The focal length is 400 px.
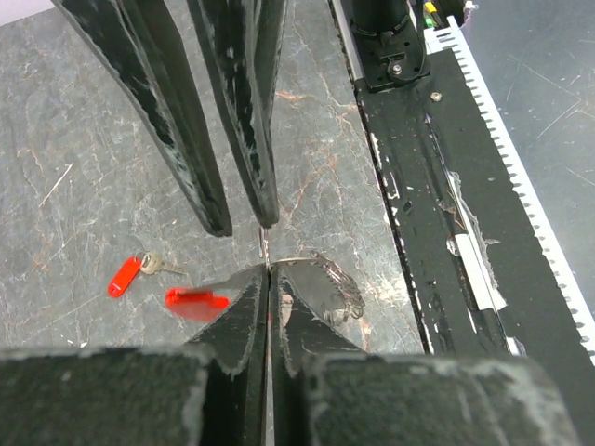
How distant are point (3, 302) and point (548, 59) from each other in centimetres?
65.6

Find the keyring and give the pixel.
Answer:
(125, 276)

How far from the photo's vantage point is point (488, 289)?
0.35m

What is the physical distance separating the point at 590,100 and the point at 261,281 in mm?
427

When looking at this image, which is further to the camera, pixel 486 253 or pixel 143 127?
pixel 143 127

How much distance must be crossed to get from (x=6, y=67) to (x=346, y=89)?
1.823 feet

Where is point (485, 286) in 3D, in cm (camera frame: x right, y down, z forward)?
(16.1, 5.5, 35.3)

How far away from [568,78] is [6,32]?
0.83 meters

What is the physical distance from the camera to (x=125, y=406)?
3.0 cm

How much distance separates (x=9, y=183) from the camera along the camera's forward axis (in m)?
0.52

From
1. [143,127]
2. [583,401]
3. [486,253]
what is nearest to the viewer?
[583,401]

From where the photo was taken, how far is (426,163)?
41.1cm

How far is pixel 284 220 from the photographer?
0.42 meters

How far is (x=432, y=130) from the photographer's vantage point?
42.2cm

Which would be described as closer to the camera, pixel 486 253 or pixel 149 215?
pixel 486 253

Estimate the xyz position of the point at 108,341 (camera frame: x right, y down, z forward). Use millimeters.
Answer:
(-194, 121, 399)

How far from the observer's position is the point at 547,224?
36.4cm

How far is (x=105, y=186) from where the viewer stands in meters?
0.48
